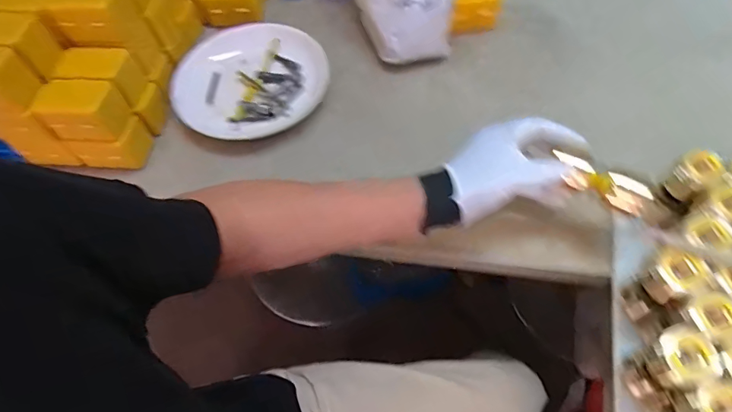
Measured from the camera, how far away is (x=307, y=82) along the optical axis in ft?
2.028

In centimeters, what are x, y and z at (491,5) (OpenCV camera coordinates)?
(17.3, -27.7, 64.3)

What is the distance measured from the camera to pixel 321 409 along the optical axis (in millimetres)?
546

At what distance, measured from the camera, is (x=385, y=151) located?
25.03 inches

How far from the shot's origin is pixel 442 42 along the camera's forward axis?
0.618 m

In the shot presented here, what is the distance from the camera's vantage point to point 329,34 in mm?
706

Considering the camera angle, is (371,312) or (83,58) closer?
(83,58)

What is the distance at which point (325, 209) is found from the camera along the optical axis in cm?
43.5

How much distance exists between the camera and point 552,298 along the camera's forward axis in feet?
3.717

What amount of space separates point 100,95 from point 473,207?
0.425 metres

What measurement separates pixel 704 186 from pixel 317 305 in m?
0.912

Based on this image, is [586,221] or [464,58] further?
[464,58]

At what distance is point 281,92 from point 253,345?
698 millimetres

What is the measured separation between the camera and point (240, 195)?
0.439 meters

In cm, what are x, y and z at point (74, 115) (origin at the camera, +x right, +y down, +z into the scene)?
(-32.1, -9.9, 51.6)

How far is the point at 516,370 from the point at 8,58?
0.712 m

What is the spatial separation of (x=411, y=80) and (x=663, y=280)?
388mm

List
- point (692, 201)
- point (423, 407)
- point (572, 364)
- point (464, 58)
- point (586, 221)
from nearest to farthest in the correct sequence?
point (692, 201)
point (586, 221)
point (423, 407)
point (464, 58)
point (572, 364)

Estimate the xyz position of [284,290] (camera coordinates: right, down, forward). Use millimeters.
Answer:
(-203, 211, 1161)

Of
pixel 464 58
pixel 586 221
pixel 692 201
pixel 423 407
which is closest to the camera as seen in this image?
pixel 692 201

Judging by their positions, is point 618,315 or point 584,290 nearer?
point 618,315

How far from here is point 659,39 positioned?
62.3 cm

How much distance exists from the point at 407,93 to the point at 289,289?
68.8 centimetres
